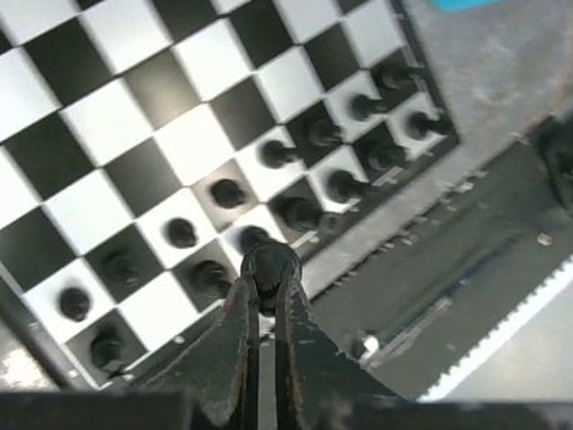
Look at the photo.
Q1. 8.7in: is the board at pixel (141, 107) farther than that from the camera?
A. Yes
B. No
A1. A.

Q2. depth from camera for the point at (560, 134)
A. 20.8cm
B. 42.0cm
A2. B.

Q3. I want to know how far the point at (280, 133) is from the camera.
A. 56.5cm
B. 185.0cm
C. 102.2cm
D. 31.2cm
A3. D.

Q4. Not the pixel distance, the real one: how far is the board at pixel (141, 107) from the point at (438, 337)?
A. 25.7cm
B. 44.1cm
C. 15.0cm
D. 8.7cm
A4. A.

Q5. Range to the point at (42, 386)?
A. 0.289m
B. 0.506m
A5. A.

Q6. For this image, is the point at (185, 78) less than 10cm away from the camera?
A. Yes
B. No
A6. B.

